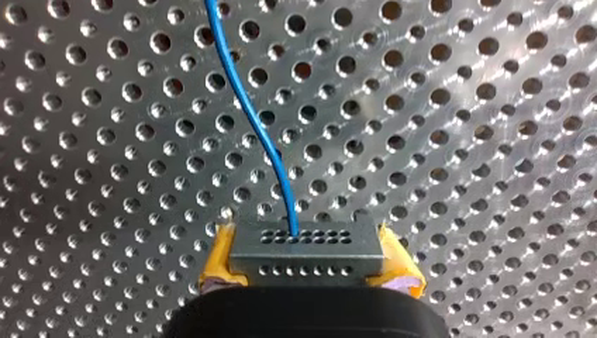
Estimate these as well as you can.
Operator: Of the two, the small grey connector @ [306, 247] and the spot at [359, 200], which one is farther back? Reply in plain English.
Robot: The spot at [359, 200] lies farther out.
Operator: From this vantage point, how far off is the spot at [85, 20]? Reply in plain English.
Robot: 18.5 cm.
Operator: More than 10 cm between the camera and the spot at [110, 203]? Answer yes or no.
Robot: yes
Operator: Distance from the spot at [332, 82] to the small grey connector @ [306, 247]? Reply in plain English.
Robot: Somewhere around 9.9 cm.
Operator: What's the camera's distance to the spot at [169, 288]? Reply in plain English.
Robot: 25.5 cm from the camera.
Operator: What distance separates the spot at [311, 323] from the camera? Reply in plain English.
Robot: It's 7.6 cm away.
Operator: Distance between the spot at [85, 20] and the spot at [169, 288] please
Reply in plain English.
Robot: They're about 15.2 cm apart.
